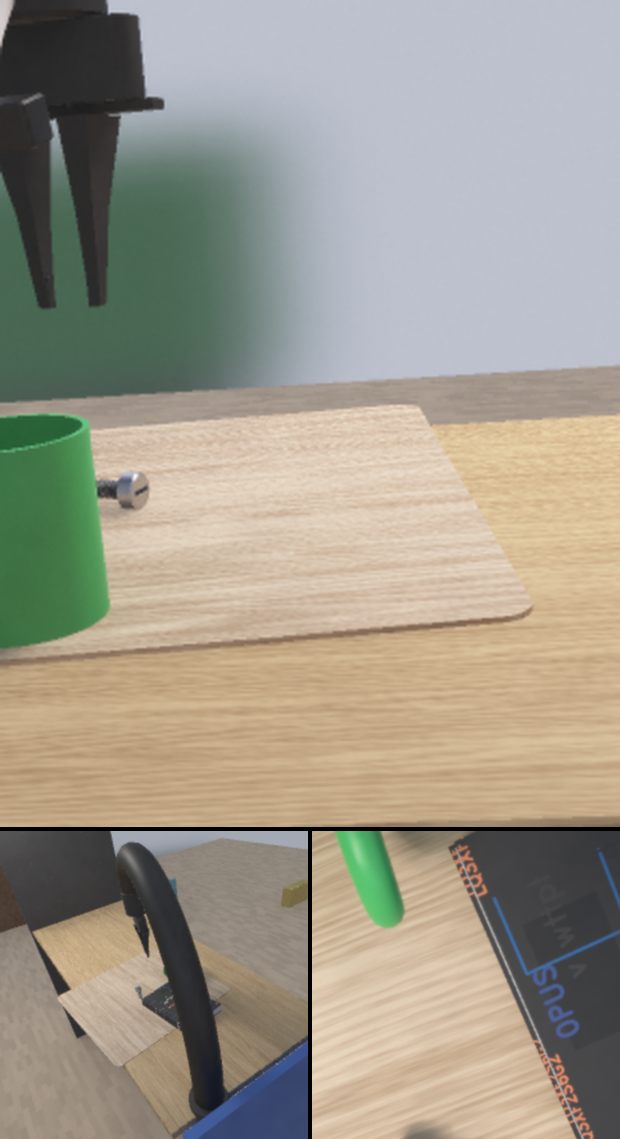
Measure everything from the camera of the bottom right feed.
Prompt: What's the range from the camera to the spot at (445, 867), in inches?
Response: ~8.4 inches.

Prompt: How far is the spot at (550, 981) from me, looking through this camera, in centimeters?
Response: ~19.8 centimeters.

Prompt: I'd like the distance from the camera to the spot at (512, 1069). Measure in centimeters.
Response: ~22.8 centimeters.

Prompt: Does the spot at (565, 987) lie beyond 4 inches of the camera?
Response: Yes.

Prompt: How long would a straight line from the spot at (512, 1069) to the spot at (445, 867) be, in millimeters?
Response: ~80 millimeters.

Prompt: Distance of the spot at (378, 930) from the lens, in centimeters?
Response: ~21.4 centimeters.

